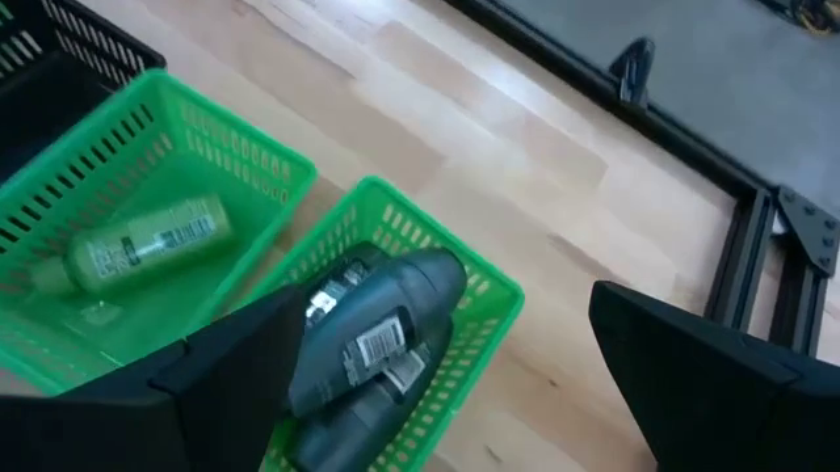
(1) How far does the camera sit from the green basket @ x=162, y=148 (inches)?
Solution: 10.5 inches
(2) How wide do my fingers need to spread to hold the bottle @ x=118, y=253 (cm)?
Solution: 3.3 centimeters
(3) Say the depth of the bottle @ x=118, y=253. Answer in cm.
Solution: 22.4 centimeters
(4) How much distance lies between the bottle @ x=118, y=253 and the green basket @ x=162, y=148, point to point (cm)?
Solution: 7.7 centimeters
